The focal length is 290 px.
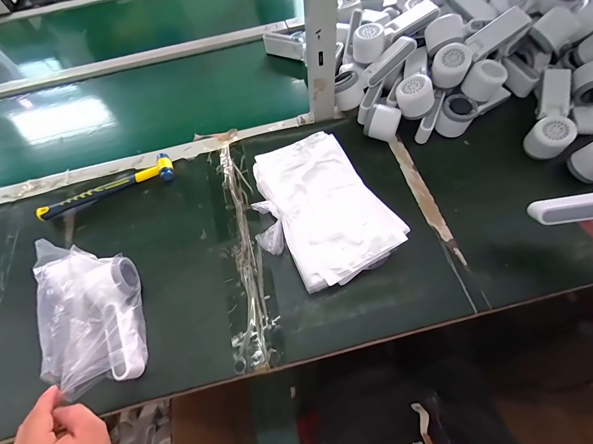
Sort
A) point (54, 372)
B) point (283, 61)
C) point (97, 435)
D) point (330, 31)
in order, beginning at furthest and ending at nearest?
point (283, 61)
point (330, 31)
point (54, 372)
point (97, 435)

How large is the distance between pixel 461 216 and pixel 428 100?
0.203 m

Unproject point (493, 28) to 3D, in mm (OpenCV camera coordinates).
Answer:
(327, -321, 489)

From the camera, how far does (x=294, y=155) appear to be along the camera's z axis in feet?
1.590

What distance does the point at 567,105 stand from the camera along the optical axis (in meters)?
0.499

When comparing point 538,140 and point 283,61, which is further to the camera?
point 283,61

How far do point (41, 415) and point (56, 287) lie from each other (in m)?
0.158

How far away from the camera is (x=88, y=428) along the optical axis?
0.311 meters

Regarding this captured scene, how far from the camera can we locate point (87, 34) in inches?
49.63

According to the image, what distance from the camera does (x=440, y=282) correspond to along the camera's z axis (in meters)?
0.444

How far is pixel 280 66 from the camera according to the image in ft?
2.315

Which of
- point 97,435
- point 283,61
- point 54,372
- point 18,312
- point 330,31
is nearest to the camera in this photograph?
point 97,435

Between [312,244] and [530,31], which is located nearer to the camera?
[312,244]

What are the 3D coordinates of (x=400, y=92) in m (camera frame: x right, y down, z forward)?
(0.182, -0.227, 0.515)

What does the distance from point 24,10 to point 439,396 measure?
58.86 inches

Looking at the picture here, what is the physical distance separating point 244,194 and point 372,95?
298mm

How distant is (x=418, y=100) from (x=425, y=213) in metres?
0.188

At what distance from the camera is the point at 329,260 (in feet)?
1.362

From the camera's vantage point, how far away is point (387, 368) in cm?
55.6

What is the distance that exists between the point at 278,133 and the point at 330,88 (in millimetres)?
122

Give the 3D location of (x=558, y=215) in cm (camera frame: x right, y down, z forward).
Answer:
(32.2, -0.8, 36.2)

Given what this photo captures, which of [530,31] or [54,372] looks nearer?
[54,372]

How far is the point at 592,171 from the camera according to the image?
18.72 inches
